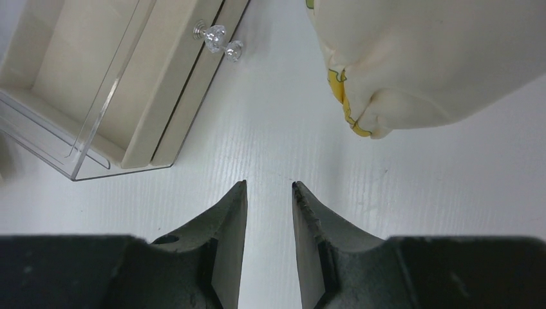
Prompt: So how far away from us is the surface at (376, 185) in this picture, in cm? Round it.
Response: 22

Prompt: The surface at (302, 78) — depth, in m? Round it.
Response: 0.23

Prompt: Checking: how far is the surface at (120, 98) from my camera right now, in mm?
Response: 205

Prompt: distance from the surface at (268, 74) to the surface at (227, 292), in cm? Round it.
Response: 18

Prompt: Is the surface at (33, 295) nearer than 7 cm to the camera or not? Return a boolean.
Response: true

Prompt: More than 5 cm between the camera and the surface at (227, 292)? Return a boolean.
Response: true

